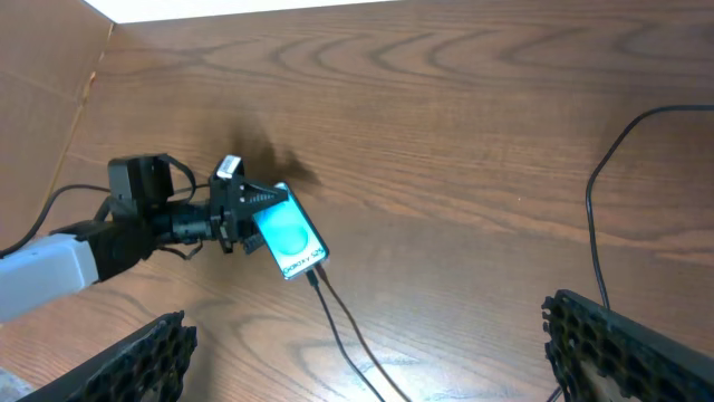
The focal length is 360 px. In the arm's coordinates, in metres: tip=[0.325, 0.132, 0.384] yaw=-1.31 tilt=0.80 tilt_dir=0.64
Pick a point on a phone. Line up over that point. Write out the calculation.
Phone: at (293, 240)
Where the gripper would land: (466, 317)
Offset right in the image ≈ -0.213 m
Offset up in the image ≈ 0.097 m
Image right, in the arm's axes = (cos(yaw), sin(yaw)) = (cos(-1.31), sin(-1.31)) = (0.258, -0.966)
Image up, in the arm's axes = (-sin(yaw), cos(yaw)) = (0.966, 0.258)
Move = offset right × image right + offset up × image up = -0.213 × (0.258, -0.966) + 0.097 × (0.966, 0.258) = (0.039, 0.231) m
Target = tip + move = (0.325, 0.132) + (0.039, 0.231) = (0.364, 0.363) m
Distance to move = √(0.039² + 0.231²) = 0.234 m
Lined up before the move (within 0.02 m)? 0.234 ≥ 0.02, so no
